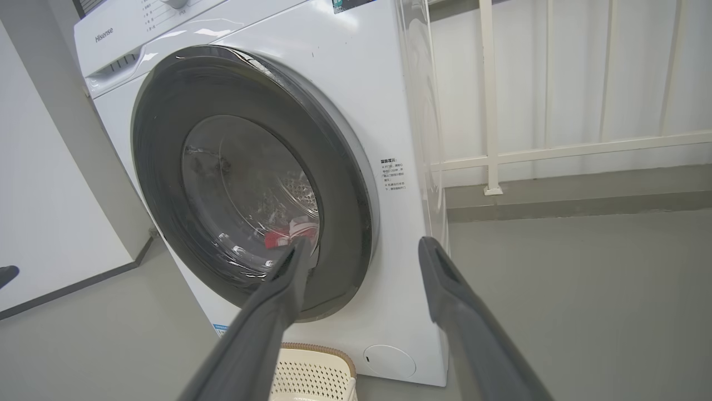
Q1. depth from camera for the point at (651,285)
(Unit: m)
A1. The camera is 0.614 metres from the point at (651,285).

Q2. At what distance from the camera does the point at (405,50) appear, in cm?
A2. Approximately 30.9 centimetres.

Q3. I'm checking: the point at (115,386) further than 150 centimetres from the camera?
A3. no

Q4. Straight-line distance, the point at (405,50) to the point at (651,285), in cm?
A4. ~80.9 centimetres

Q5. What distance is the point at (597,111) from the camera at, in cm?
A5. Close to 86.0 centimetres.

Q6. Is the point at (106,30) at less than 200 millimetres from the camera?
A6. no

